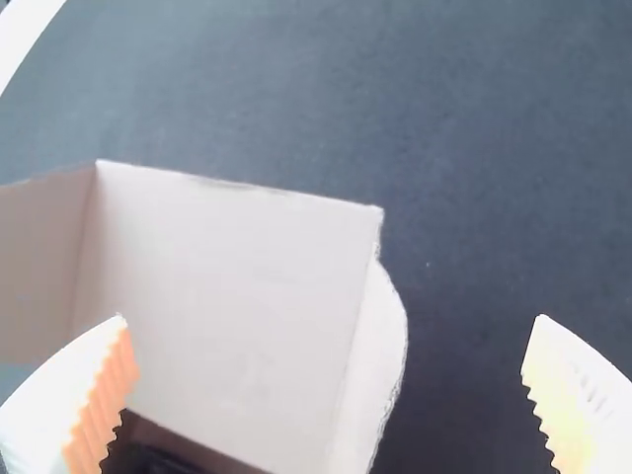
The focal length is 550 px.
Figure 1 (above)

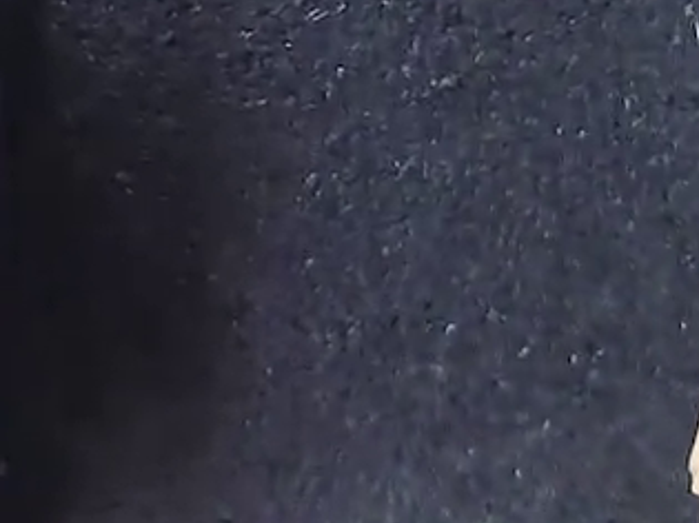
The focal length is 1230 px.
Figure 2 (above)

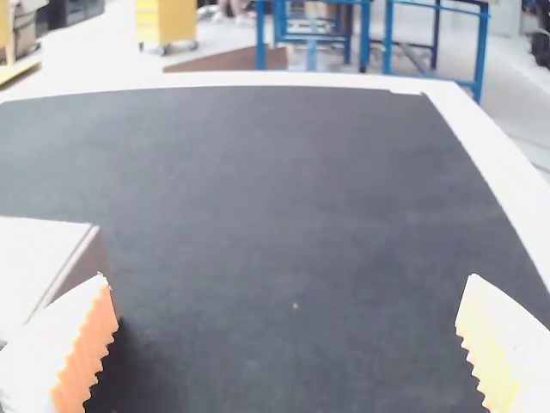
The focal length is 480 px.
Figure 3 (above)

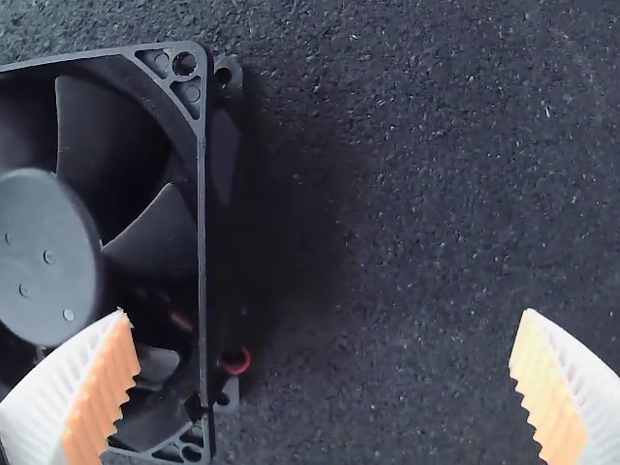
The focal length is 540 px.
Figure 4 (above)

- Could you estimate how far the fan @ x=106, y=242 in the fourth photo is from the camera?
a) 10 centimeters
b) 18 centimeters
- a
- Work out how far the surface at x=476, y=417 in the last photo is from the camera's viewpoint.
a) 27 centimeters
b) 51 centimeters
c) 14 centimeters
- c
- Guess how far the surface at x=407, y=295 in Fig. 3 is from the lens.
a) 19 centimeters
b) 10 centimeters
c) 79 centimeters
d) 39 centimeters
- d
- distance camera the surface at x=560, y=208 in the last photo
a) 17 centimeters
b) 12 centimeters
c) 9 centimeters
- b
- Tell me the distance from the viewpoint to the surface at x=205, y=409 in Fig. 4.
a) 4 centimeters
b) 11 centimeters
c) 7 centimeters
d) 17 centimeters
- b
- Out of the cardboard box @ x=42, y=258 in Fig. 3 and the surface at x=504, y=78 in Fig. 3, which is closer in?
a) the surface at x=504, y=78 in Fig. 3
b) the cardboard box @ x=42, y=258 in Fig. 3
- b
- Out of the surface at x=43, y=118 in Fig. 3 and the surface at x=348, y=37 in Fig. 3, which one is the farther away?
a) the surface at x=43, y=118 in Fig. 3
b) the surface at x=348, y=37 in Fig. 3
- b
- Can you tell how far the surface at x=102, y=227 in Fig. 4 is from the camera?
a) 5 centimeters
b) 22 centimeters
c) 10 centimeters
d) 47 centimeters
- c
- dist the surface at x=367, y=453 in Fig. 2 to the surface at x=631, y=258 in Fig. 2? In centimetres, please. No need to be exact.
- 4 centimeters
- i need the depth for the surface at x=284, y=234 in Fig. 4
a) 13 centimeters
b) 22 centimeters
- a
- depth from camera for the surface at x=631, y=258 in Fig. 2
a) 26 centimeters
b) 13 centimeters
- b
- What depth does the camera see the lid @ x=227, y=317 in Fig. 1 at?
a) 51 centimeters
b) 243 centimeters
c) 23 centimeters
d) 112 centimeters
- c
